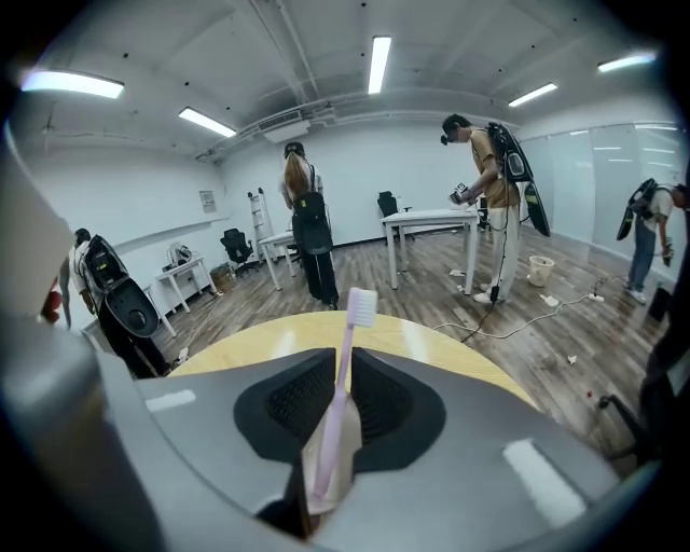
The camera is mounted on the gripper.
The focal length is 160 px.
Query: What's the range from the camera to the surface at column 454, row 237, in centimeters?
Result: I'd say 297.3 cm.
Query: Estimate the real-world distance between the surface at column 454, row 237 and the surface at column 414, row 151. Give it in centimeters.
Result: The distance is about 207.2 cm.
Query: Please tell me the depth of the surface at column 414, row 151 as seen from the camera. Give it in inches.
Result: The camera is 116.3 in from the surface at column 414, row 151.
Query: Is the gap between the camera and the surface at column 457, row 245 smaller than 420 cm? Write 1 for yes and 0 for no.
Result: 1
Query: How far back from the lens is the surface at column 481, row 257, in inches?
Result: The surface at column 481, row 257 sits about 76.5 in away.
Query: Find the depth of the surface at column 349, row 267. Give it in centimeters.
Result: It's roughly 251.4 cm from the lens.
